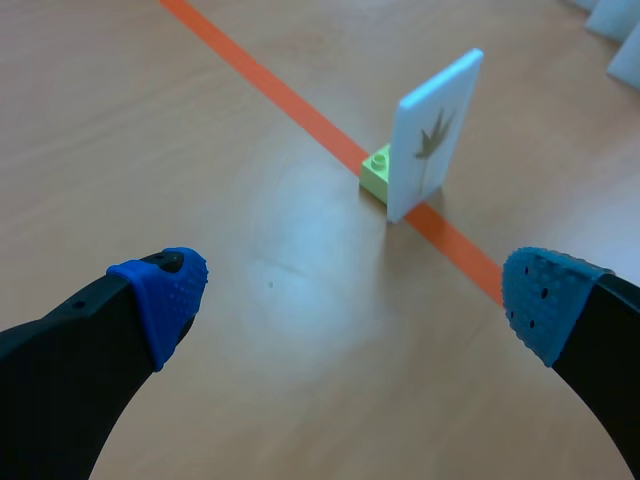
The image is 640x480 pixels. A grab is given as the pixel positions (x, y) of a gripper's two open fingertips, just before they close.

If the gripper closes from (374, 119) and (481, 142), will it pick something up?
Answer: Yes

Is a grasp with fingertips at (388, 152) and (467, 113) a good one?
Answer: No

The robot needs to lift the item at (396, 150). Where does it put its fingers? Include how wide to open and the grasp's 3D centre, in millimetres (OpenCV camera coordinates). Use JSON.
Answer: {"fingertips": [[389, 104], [470, 156]], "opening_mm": 51, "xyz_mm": [53, -60, 198]}

